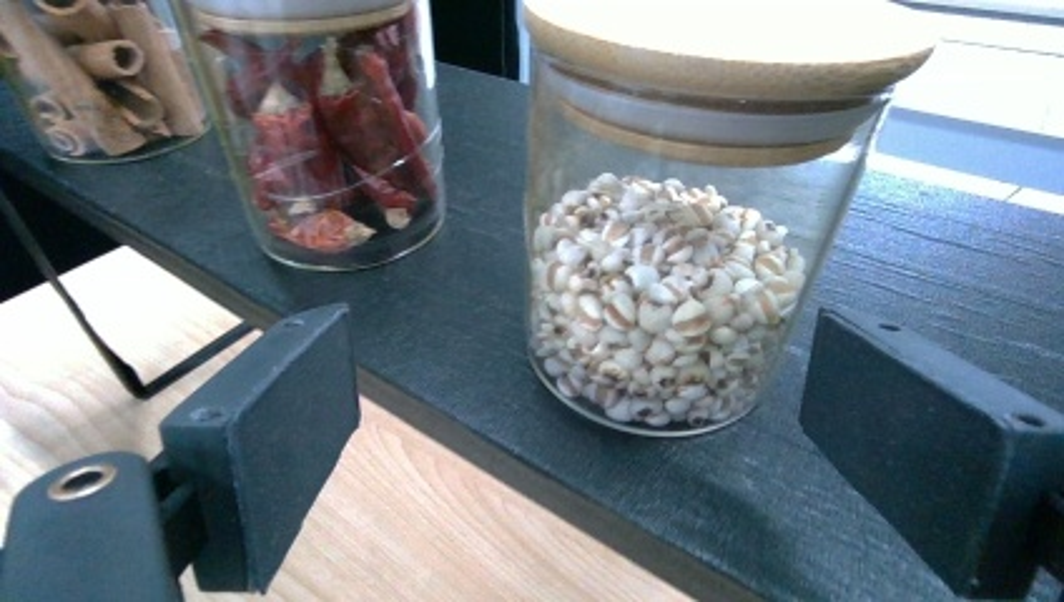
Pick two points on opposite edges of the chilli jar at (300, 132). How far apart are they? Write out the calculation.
Actual size ~ 6.5 cm
Edge pixels: (218, 137), (439, 126)
Size in pixels = sqrt((439 - 218)**2 + (137 - 126)**2) = 221 px
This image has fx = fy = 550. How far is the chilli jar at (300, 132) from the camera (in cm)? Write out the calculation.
Depth = focal length * actual size / size in pixels = 550 * 6.5 / 221 = 16.2 cm
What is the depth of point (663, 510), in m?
0.113
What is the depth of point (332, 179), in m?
0.159
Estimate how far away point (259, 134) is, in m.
0.150
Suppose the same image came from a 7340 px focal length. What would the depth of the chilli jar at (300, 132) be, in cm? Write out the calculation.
Depth = focal length * actual size / size in pixels = 7340 * 6.5 / 221 = 215.9 cm
